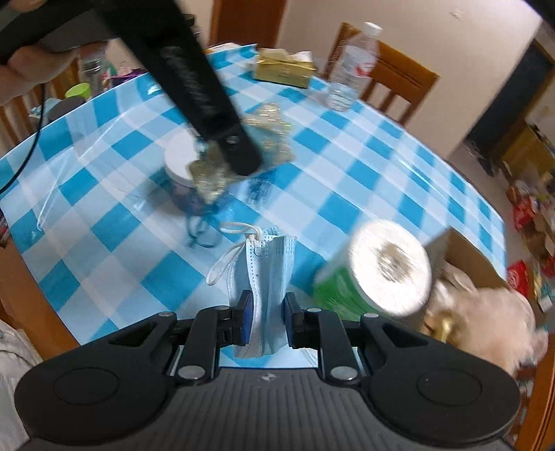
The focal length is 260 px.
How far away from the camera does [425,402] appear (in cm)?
4.0

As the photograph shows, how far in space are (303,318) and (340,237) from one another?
269 millimetres

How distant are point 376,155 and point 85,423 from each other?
0.545 metres

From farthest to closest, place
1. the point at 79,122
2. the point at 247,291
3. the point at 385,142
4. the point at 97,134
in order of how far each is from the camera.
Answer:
the point at 385,142 → the point at 97,134 → the point at 79,122 → the point at 247,291

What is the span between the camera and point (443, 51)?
116.9 centimetres

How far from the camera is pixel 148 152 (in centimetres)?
36.1

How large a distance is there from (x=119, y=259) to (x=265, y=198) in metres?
0.211

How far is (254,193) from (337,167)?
0.163m

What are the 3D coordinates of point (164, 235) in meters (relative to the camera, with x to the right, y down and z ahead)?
(-0.129, -0.003, 0.303)

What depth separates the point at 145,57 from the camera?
66mm

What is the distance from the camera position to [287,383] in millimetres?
54

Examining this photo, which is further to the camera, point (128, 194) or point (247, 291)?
point (128, 194)

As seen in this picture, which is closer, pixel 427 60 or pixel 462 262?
pixel 462 262

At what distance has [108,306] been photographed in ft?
0.807

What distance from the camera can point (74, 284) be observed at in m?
0.245

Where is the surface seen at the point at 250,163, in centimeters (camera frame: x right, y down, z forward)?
(-1.1, -4.2, 14.1)

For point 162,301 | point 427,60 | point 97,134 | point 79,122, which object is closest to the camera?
point 162,301

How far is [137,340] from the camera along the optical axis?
75mm

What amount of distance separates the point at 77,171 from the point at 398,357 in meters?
0.449

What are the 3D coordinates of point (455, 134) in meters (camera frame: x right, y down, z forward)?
(1.503, -0.841, 1.561)

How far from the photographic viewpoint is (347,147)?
1.506 ft

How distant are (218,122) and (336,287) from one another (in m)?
0.194

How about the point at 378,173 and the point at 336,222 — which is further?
the point at 378,173
